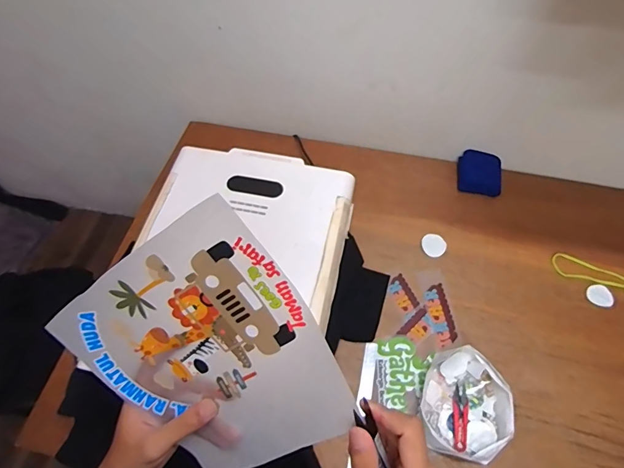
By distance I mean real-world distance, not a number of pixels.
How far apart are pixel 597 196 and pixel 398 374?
71.7 cm

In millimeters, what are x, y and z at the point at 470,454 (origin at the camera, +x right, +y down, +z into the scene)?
(288, 402, 707)

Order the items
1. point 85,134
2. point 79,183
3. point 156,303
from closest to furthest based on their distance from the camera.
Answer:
point 156,303 < point 85,134 < point 79,183

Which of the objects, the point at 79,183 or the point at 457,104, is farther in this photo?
the point at 79,183

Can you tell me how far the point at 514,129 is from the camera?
1.00 m

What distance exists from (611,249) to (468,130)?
45.1 centimetres

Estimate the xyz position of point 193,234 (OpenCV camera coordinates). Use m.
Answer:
(-0.090, 0.001, 0.294)

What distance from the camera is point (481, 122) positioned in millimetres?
1020

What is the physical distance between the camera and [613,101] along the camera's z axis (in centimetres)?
88.3

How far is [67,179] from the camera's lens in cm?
174.8

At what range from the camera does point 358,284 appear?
0.89m

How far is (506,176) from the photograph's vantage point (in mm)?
1048

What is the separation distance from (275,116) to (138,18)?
60.5cm

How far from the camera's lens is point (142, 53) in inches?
54.51

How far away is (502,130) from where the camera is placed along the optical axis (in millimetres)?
1014

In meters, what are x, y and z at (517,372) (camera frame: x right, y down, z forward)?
(0.430, 0.289, 0.812)

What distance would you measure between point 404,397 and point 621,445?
410 mm

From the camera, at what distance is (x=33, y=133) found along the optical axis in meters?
1.48

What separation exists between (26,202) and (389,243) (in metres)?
1.80

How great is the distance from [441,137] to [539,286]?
0.46 meters

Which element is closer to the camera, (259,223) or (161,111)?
(259,223)

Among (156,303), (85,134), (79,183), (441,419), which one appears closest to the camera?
(156,303)
